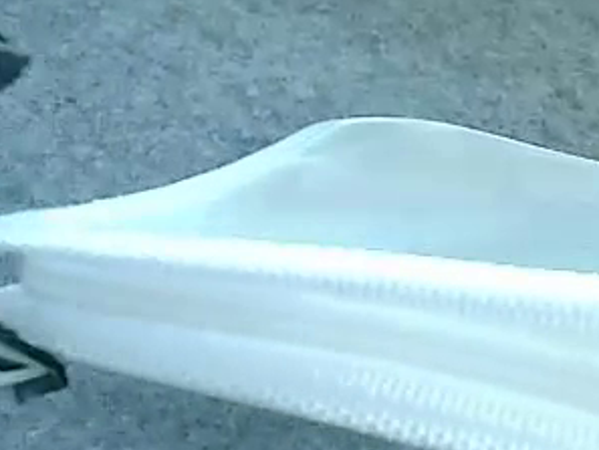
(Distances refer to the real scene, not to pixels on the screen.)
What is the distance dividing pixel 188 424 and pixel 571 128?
0.171m

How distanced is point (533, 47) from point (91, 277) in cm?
26.1

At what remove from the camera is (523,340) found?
0.101 meters

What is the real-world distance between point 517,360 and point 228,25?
262 millimetres

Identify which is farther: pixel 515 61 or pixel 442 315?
pixel 515 61

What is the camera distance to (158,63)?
0.332m

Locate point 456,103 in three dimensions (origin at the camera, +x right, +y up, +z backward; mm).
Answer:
(56, 43, -326)

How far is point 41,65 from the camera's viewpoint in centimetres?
33.0

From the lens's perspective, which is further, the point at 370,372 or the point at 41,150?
the point at 41,150

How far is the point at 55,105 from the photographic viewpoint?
0.319 m

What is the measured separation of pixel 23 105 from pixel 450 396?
24.5 cm

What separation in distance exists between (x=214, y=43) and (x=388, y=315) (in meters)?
0.246

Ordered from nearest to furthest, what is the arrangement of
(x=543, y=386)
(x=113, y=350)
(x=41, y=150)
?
(x=543, y=386) → (x=113, y=350) → (x=41, y=150)

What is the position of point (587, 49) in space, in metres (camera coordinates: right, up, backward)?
(0.110, 0.067, -0.345)

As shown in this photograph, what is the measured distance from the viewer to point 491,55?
34.1cm

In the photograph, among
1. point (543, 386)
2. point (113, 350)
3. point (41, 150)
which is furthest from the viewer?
point (41, 150)

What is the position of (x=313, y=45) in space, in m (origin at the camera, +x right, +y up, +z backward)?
(0.006, 0.065, -0.341)

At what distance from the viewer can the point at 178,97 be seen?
1.060 feet

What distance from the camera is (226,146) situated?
311 millimetres

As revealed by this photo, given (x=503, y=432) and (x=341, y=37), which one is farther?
(x=341, y=37)

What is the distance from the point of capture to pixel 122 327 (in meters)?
0.124

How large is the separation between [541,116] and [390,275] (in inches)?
9.25

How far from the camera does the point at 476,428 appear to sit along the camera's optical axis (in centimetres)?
10.4
